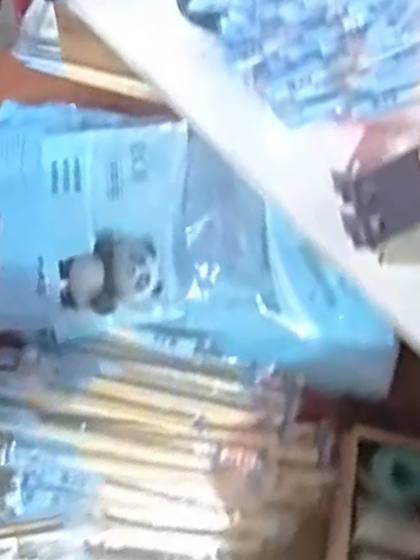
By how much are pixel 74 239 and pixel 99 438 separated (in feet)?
0.561

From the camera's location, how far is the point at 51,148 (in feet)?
2.220

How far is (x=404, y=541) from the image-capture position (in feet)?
2.029

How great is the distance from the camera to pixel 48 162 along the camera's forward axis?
67.3cm

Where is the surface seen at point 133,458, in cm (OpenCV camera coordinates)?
(-6.5, 14.7, 63.9)

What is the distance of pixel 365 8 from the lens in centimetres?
55.2

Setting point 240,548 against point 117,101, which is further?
point 117,101

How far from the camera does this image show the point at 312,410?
0.677m

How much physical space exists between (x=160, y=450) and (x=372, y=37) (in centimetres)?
37.8

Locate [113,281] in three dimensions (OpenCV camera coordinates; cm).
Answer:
(-8.4, 0.1, 63.4)

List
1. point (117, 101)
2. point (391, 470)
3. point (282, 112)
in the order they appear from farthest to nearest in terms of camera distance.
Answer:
1. point (117, 101)
2. point (391, 470)
3. point (282, 112)

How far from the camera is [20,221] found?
0.674 metres

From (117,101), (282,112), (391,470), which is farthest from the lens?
(117,101)

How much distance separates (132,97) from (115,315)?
25.9 cm

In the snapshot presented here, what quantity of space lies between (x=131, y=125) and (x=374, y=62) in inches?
9.41

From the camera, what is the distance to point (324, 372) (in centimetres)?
67.4

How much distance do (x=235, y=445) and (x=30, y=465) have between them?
0.570 feet

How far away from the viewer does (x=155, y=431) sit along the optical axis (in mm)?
644

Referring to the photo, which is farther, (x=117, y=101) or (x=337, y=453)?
(x=117, y=101)

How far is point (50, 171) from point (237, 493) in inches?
12.86

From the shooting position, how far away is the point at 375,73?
0.559 m

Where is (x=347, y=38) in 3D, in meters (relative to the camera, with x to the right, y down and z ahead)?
(0.107, -0.188, 0.557)

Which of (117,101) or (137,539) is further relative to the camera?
(117,101)
